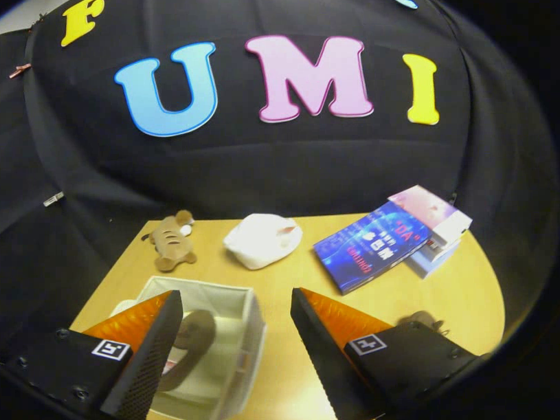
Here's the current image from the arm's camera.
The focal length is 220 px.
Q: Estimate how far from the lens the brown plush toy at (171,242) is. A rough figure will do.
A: 56 centimetres.
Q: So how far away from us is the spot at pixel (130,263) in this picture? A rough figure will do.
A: 57 centimetres.
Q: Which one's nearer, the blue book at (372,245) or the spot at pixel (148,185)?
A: The blue book at (372,245).
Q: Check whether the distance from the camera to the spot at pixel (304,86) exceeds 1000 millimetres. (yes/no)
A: No.
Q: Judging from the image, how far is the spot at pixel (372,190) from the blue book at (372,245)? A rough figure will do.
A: 33 centimetres.
